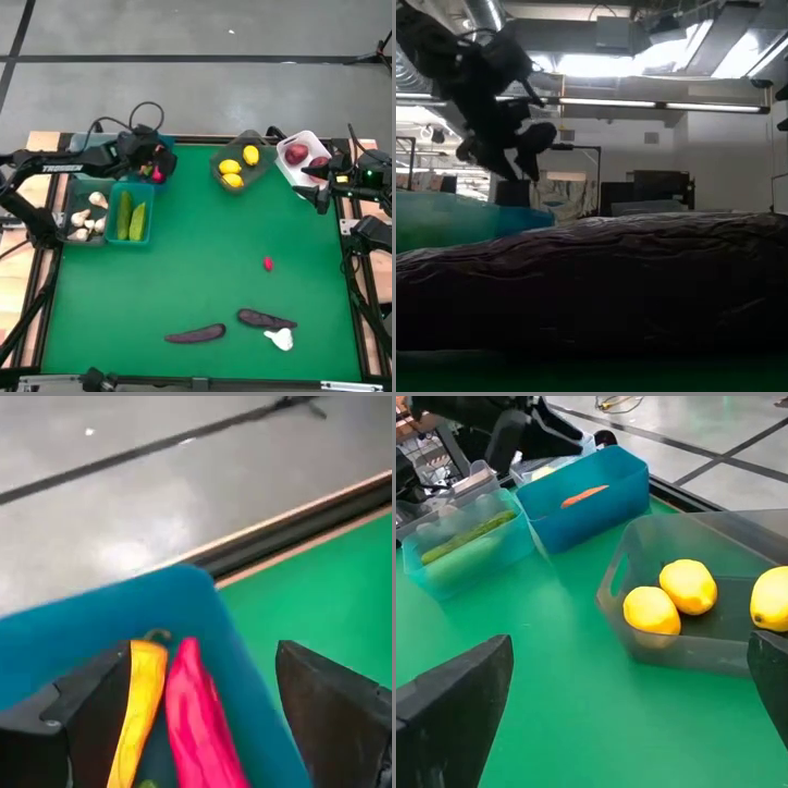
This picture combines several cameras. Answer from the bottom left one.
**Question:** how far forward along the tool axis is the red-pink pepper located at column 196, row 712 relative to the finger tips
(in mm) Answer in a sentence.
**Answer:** Depth-wise, along the approach, the red-pink pepper located at column 196, row 712 lies in front of the fingers by 55 millimeters.

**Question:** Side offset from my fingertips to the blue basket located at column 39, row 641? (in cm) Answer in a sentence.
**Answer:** Taken left-right from the claw, the blue basket located at column 39, row 641 is located 9.4 centimeters to the left.

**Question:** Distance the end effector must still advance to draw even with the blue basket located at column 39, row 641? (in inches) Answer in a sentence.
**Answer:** Moving straight along its axis, the tool tip reaches the level of the blue basket located at column 39, row 641 after 3.9 inches.

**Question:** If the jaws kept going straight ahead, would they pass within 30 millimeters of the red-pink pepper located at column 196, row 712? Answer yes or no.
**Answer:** no

